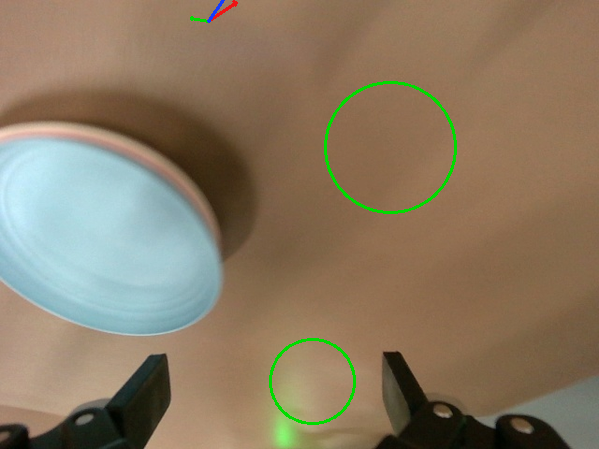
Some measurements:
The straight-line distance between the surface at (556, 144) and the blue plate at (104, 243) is 362 mm.
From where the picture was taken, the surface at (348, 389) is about 523 mm away.
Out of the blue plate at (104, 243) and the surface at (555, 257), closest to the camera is the blue plate at (104, 243).
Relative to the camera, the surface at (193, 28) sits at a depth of 209 mm.
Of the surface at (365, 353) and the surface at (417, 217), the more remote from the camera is the surface at (365, 353).
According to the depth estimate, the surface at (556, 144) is 272 mm from the camera.
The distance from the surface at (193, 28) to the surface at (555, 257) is 376 mm.
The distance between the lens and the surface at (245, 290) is 361 mm.
